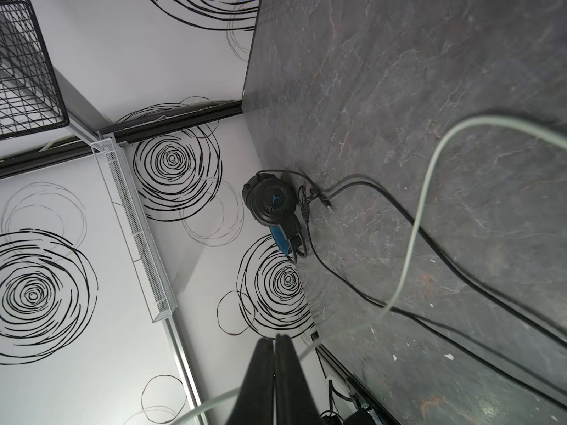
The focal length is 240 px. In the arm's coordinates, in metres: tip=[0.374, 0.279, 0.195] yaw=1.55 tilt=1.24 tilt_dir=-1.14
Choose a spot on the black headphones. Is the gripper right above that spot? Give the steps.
Black headphones: pixel (270, 198)
Where the gripper would land: (563, 211)
Gap right in the picture ≈ -0.288 m
Gap up in the picture ≈ -0.261 m, ignoring height (the point only appears above the landing spot because of the viewpoint)
Picture right, in the arm's axes = (cos(yaw), sin(yaw)) = (cos(1.55), sin(1.55)) = (0.021, 1.000)
Picture up, in the arm's axes = (-sin(yaw), cos(yaw)) = (-1.000, 0.021)
Move = gap right × picture right + gap up × picture up = -0.288 × (0.021, 1.000) + (-0.261) × (-1.000, 0.021) = (0.255, -0.293) m
New position = tip + move = (0.374, 0.279) + (0.255, -0.293) = (0.629, -0.014) m
Distance to move = √(0.255² + (-0.293)²) = 0.388 m
Lined up (within 0.02 m)? 0.388 ≥ 0.02, so no
